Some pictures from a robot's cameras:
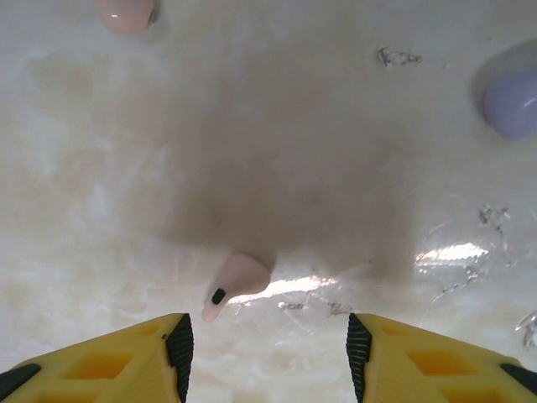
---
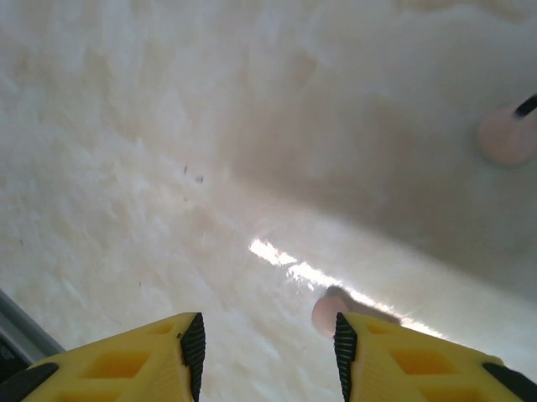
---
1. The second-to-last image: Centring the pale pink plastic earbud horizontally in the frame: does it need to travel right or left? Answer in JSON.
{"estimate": "right"}
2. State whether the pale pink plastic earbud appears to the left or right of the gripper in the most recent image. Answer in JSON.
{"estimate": "right"}
